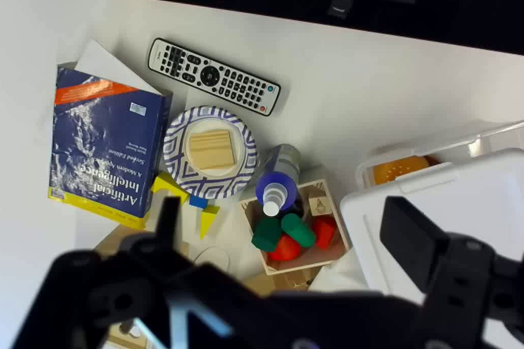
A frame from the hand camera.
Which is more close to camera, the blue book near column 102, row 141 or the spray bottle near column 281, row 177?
the spray bottle
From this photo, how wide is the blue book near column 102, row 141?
roughly 18.5 centimetres
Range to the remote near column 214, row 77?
roughly 55.9 centimetres
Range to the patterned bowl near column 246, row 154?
roughly 56.8 centimetres
